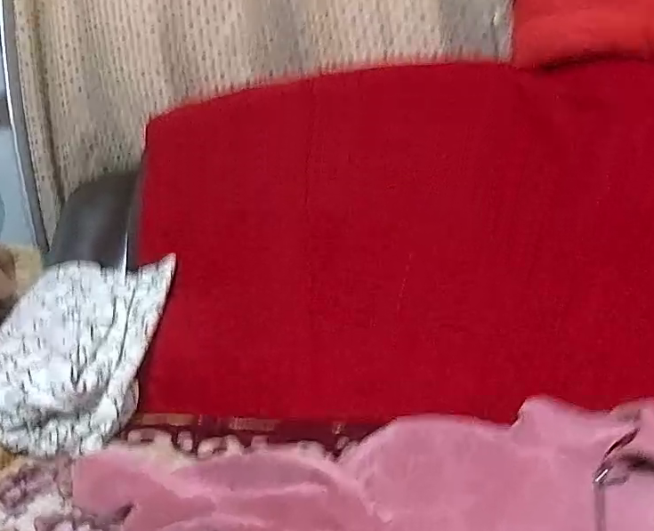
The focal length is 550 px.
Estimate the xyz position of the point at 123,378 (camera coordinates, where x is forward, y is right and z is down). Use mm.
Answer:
(699, -279, 143)

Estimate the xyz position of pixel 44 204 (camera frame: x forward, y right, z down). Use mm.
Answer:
(1197, -671, -183)

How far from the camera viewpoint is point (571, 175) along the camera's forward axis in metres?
0.660

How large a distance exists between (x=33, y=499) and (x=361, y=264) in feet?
1.646

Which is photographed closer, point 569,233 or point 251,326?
point 569,233

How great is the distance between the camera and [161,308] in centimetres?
79.0

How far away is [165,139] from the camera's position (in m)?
0.921

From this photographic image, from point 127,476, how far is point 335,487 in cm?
23.1

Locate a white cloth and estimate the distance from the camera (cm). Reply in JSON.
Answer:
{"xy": [70, 349], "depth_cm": 69.1}

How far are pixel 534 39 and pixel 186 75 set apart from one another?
0.677m

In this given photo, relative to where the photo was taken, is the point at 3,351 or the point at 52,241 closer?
the point at 3,351

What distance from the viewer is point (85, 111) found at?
1145 mm

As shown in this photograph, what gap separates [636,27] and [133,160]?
999 mm

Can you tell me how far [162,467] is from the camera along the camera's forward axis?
54.3 cm

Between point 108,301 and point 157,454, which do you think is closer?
point 157,454

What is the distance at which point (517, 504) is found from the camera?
1.318 feet

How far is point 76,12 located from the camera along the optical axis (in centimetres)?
107.3

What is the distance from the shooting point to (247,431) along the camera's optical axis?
63.9 centimetres
